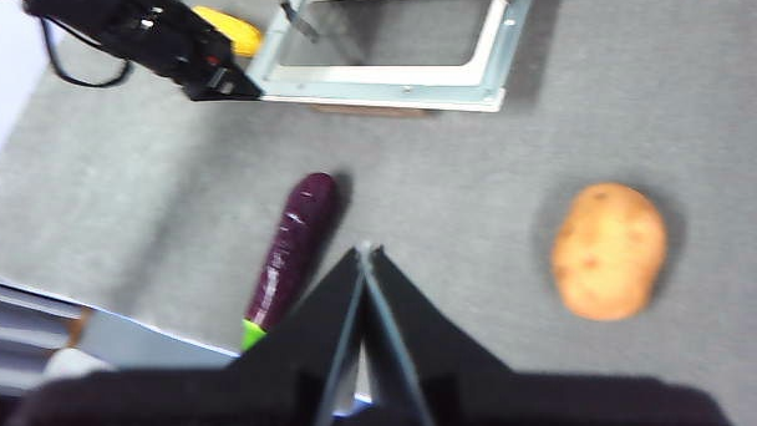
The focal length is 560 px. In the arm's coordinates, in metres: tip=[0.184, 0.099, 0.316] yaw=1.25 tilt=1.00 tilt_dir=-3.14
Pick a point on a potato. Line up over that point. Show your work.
Potato: at (608, 250)
Going straight down, the gripper lands at: (575, 415)
Error right in the image ≈ 0.045 m
Error up in the image ≈ 0.084 m
Image right, in the arm's axes = (cos(yaw), sin(yaw)) = (cos(1.25), sin(1.25)) = (0.315, 0.949)
Image up, in the arm's axes = (-sin(yaw), cos(yaw)) = (-0.949, 0.315)
Move = error right * image right + error up * image up = 0.045 * (0.315, 0.949) + 0.084 * (-0.949, 0.315) = (-0.066, 0.069) m
New position = tip + move = (0.184, 0.099) + (-0.066, 0.069) = (0.118, 0.168) m
Distance to move = sqrt((-0.066)^2 + 0.069^2) = 0.095 m
Lined up already (within 0.02 m)? 0.095 >= 0.02, so no
